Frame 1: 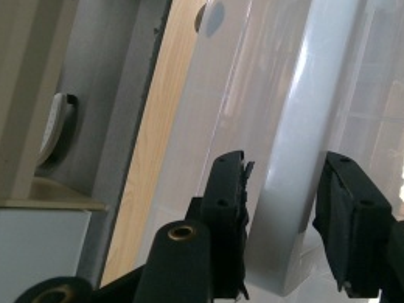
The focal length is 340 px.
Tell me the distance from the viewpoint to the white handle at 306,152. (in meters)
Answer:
approx. 0.09 metres
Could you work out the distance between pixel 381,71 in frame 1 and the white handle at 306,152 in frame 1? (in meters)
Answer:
approx. 0.24 metres
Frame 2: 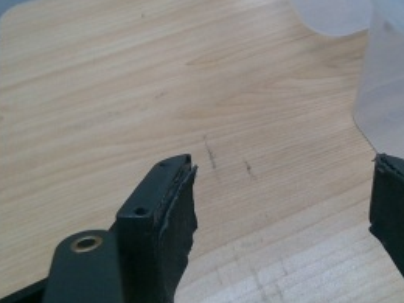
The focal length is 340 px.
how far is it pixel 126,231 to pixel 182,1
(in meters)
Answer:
approx. 0.33 metres
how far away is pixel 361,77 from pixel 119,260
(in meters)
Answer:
approx. 0.19 metres
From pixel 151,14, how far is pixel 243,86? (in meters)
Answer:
approx. 0.14 metres
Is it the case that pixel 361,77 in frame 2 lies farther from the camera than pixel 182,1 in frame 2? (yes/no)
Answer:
no
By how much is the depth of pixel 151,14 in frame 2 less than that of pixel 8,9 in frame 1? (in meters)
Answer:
0.88 metres
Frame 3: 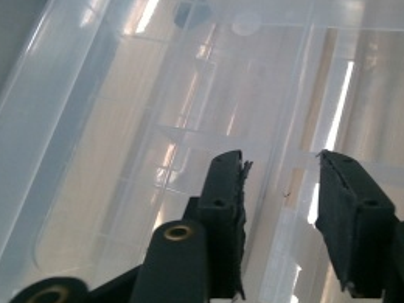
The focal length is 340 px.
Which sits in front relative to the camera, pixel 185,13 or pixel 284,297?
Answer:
pixel 284,297
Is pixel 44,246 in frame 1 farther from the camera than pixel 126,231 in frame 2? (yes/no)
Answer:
yes
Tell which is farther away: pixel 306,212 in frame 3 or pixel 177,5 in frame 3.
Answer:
pixel 177,5 in frame 3
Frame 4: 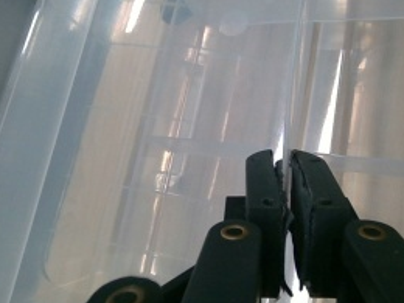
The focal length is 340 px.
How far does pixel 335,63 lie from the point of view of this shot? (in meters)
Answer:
approx. 0.29 metres
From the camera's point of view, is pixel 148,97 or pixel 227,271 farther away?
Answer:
pixel 148,97
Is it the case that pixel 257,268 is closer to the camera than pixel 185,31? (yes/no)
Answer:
yes
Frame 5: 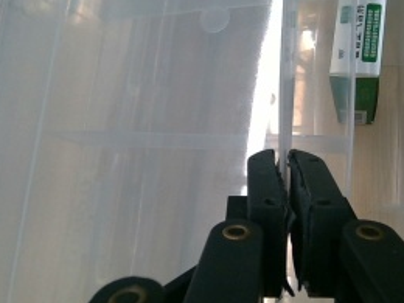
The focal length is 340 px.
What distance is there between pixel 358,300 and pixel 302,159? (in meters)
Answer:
approx. 0.05 metres
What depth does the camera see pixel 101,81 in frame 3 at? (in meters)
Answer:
approx. 0.41 metres
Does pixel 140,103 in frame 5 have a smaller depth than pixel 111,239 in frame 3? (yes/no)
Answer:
yes
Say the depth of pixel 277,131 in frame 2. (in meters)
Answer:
approx. 0.23 metres
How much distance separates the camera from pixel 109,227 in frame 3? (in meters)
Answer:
approx. 0.34 metres
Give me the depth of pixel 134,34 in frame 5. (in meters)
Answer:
approx. 0.24 metres
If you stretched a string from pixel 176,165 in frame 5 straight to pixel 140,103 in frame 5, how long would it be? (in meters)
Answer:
approx. 0.05 metres
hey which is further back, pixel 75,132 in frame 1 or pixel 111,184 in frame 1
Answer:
pixel 75,132 in frame 1
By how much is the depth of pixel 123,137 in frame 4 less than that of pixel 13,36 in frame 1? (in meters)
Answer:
0.86 metres
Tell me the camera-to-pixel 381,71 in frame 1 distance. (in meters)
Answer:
approx. 0.28 metres
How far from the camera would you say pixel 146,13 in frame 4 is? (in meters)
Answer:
approx. 0.41 metres
